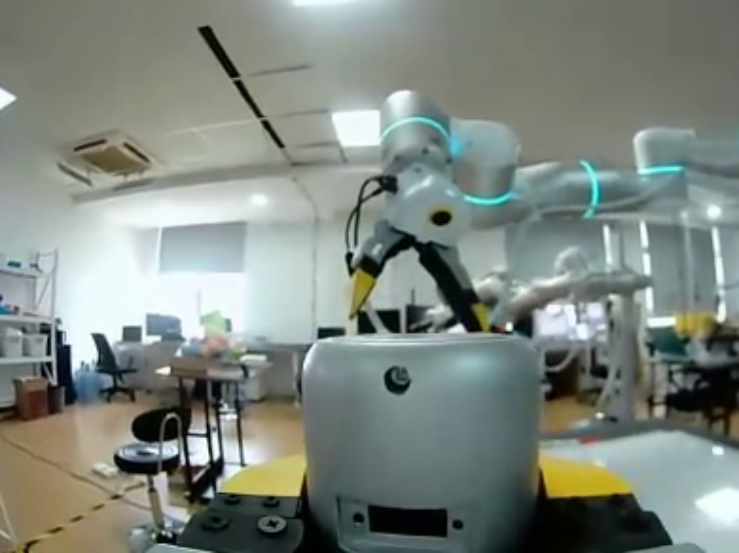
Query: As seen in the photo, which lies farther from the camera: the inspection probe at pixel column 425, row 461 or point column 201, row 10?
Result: Point column 201, row 10.
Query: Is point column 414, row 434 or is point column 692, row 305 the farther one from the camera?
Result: Point column 692, row 305.
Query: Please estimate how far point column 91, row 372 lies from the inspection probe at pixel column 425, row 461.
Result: Around 17.6 ft.
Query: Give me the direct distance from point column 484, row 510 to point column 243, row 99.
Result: Around 10.4 ft.
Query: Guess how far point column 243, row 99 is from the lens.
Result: Around 8.9 ft.
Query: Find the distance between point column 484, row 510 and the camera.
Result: Around 0.2 ft.
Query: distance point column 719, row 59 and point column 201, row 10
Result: Around 10.6 ft.
